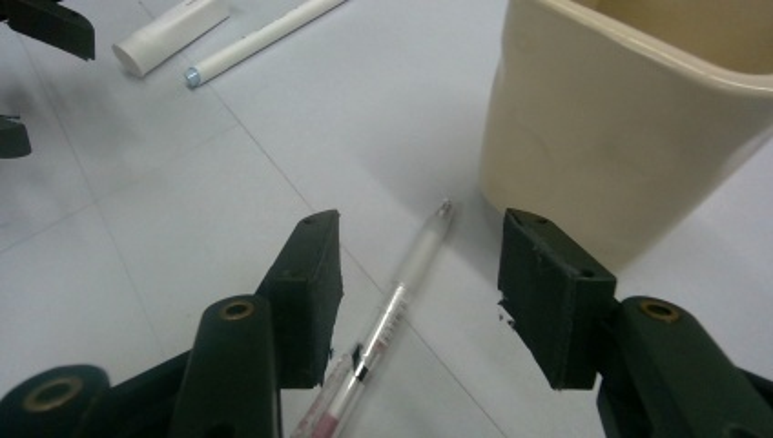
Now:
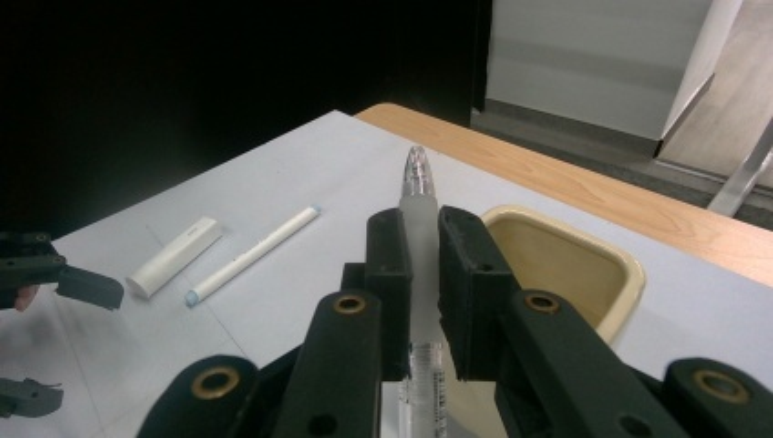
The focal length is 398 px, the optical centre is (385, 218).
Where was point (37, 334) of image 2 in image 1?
[16, 107]
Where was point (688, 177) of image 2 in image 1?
out of view
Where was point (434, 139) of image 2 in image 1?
out of view
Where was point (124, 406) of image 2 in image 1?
[118, 182]
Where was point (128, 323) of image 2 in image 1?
[119, 101]
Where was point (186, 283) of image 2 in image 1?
[187, 62]
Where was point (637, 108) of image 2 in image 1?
out of view
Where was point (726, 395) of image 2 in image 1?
on the gripper
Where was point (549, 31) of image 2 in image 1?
out of view
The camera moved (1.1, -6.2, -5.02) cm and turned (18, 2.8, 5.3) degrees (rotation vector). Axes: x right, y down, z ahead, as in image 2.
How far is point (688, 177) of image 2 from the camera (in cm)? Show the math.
Match in image 1: out of view, so can't triangulate
Depth by eye: about 141.1 cm
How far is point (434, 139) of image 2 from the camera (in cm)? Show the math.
Match in image 1: out of view, so can't triangulate
Depth by eye: about 53.4 cm
